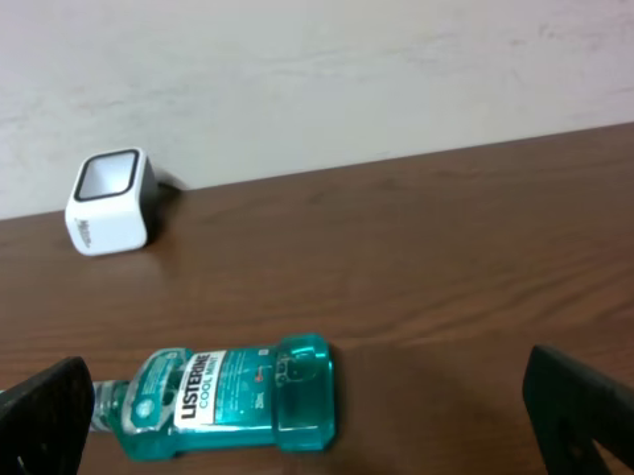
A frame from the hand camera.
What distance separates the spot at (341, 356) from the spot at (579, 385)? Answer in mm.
246 millimeters.
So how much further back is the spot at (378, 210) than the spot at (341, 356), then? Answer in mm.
173 millimeters.
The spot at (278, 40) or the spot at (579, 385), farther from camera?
The spot at (278, 40).
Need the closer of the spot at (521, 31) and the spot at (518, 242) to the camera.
The spot at (518, 242).
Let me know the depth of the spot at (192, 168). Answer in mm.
594 millimeters.
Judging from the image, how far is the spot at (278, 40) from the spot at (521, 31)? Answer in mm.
290 millimeters.
